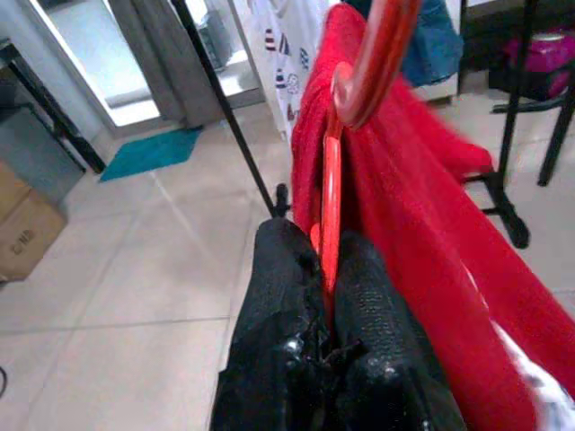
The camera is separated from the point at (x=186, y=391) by 89.7 cm.
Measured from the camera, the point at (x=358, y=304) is 6.3 cm away.
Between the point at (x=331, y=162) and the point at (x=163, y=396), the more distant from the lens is the point at (x=163, y=396).
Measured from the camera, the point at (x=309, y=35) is 69.1 cm away.
